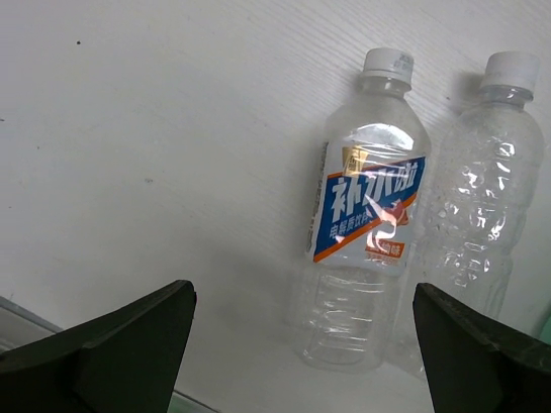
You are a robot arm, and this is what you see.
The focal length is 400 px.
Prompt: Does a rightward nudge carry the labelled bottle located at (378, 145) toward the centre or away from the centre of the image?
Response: away from the centre

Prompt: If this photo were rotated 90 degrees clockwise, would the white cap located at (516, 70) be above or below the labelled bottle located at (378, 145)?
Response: below

